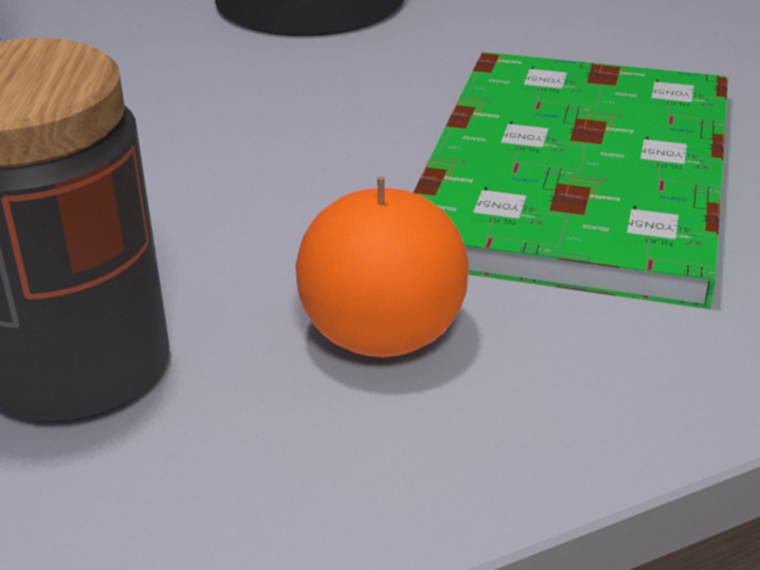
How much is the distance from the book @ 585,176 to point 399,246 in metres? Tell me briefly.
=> Taking depth into account, the book @ 585,176 and point 399,246 are 0.144 meters apart.
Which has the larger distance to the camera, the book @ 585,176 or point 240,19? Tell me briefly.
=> Given the book @ 585,176 and point 240,19, the farther one from the lens is point 240,19.
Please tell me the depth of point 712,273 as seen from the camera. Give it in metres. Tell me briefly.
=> The depth of point 712,273 is 0.435 meters.
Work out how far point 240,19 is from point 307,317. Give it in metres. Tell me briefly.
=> The segment joining point 240,19 and point 307,317 has a length of 0.286 meters.
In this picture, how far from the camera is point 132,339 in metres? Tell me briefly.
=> Measured from the camera, point 132,339 is 0.382 meters away.
